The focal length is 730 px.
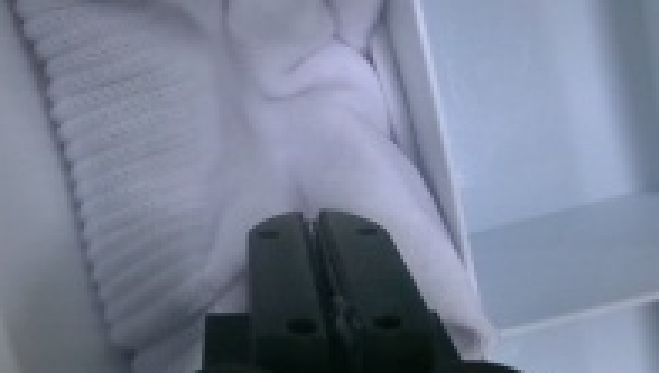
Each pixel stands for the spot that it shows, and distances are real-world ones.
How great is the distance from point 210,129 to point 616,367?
0.12 meters

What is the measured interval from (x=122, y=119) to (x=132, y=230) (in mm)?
24

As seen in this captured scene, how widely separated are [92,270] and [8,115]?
0.93 inches

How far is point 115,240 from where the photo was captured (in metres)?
0.10

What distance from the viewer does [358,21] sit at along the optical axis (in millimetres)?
117

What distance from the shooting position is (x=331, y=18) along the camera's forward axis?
11.4 cm

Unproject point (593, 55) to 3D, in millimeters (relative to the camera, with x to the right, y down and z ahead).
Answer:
(55, -28, 164)

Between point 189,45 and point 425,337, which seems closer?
point 425,337

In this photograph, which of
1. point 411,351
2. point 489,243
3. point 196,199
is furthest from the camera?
point 489,243

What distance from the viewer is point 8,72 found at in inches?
3.89

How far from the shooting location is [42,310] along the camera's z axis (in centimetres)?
9.0

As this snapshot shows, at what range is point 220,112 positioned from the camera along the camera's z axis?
105 millimetres

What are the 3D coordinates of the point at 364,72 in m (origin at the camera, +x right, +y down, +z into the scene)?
(0.005, -0.017, 0.109)

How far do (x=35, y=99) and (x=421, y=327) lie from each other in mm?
68

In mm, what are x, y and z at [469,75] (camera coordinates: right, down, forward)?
(29, -23, 162)

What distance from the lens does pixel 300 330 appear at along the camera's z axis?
7.9 centimetres

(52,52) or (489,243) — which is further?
(489,243)

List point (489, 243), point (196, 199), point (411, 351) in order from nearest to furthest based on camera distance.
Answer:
point (411, 351) < point (196, 199) < point (489, 243)

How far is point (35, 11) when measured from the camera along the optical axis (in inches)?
4.18

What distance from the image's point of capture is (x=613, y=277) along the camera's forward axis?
0.13 meters

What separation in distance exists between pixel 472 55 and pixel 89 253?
9.8 cm

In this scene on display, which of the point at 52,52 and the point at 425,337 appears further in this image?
the point at 52,52

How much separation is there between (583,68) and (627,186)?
2.8 centimetres
